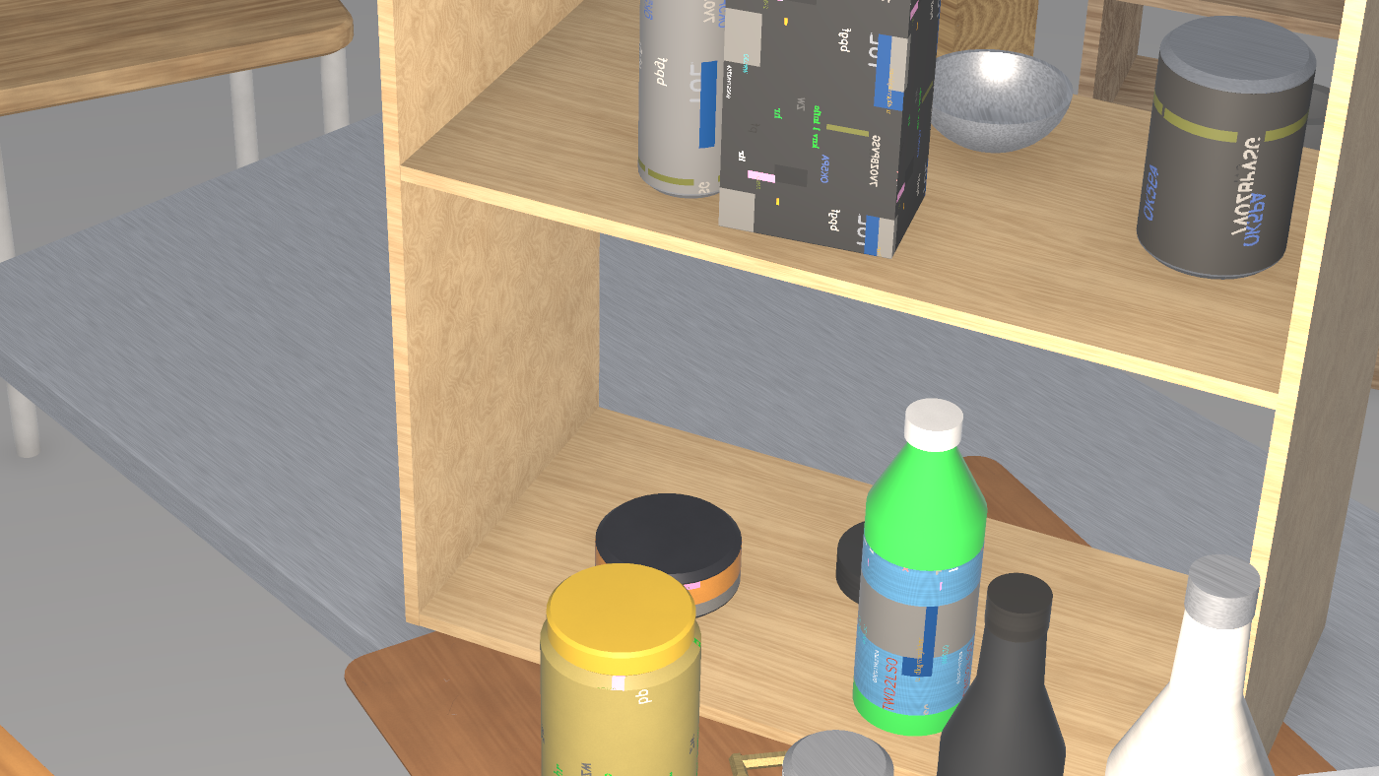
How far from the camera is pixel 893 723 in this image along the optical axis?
1540 millimetres

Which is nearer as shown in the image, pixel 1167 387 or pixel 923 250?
pixel 923 250

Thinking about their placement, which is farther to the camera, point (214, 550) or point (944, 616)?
point (214, 550)

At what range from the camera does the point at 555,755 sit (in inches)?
56.77

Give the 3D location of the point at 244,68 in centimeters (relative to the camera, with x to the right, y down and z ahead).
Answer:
(-47.3, -34.0, 299.7)

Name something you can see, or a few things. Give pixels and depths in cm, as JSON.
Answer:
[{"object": "can", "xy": [676, 544], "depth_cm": 162.2}]

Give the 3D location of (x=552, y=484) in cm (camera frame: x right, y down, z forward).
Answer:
(-8.4, 5.9, 172.7)

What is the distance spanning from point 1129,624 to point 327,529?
481mm

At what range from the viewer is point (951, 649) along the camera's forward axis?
4.966 ft

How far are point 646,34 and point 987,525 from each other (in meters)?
0.451

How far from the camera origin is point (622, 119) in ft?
4.914

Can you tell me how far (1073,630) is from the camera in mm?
1621

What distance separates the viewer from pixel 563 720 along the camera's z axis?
1421 mm

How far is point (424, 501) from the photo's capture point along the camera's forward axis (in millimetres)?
1587

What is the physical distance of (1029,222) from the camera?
4.658ft

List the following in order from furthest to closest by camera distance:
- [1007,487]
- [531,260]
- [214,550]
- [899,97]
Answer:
1. [214,550]
2. [1007,487]
3. [531,260]
4. [899,97]

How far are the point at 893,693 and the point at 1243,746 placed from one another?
33.1 cm

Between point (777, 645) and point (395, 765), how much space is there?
1.210m
